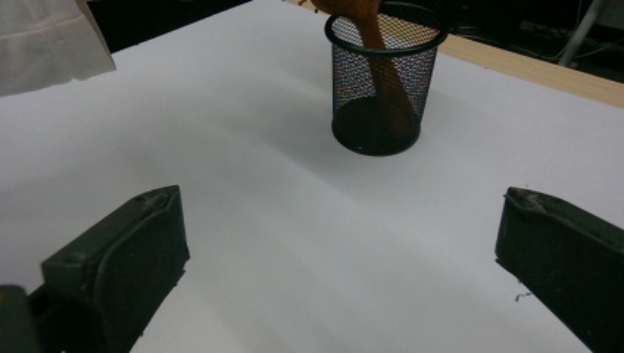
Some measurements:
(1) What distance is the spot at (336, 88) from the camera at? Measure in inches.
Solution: roughly 10.4 inches
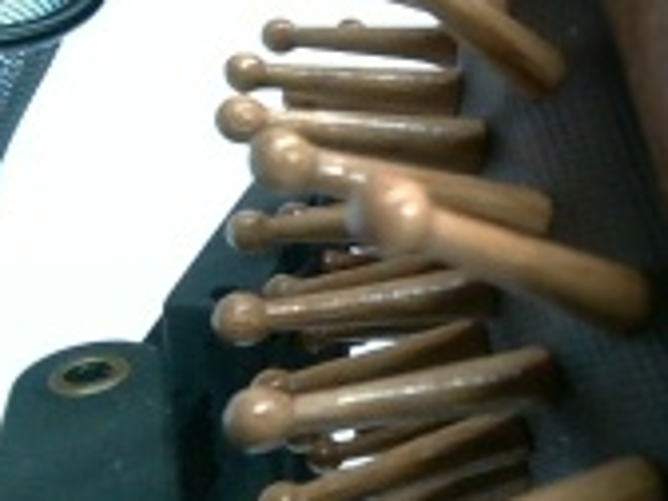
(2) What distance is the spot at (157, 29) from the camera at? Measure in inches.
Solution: roughly 13.8 inches
